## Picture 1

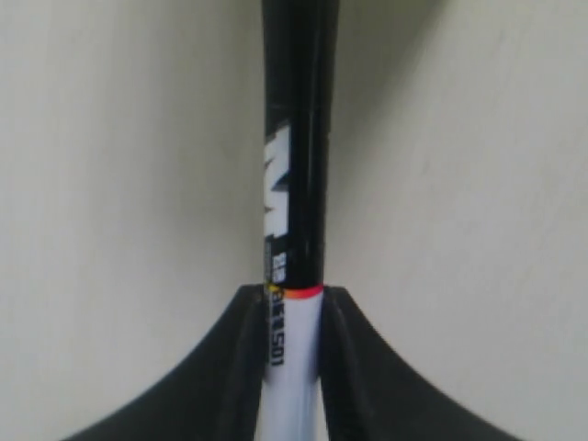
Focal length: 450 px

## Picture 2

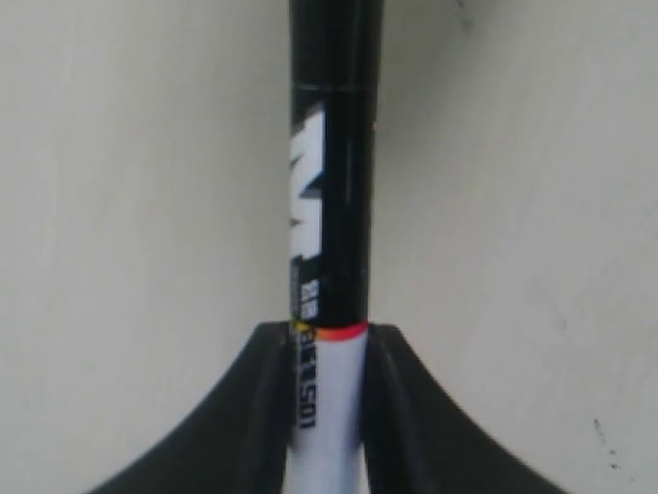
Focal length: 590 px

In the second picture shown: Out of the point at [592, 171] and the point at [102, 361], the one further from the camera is the point at [102, 361].
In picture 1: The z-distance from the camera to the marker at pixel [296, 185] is 87 millimetres.
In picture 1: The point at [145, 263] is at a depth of 150 millimetres.
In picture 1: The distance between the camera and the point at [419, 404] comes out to 68 millimetres.
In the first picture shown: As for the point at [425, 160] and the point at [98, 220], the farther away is the point at [98, 220].
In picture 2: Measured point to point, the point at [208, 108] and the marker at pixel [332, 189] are 68 millimetres apart.
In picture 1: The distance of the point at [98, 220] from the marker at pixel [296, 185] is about 87 millimetres.
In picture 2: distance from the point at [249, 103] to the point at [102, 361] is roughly 92 millimetres
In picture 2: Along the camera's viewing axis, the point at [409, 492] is 68 millimetres out.
